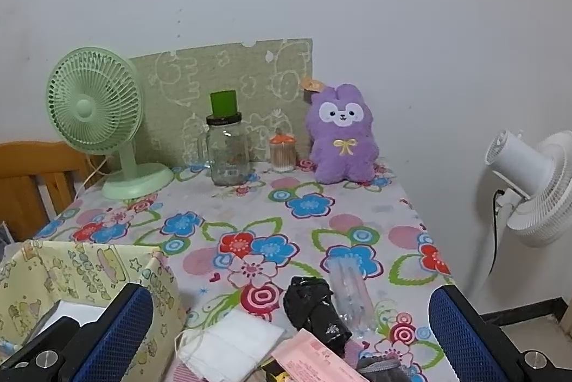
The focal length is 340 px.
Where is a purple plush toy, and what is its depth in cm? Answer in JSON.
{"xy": [345, 151], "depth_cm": 63.8}
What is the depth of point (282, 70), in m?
0.719
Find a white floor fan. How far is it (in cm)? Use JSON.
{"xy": [550, 179], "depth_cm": 57.0}
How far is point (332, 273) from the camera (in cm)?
36.8
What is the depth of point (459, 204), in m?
0.838
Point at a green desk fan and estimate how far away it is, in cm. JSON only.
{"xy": [95, 102], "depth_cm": 52.0}
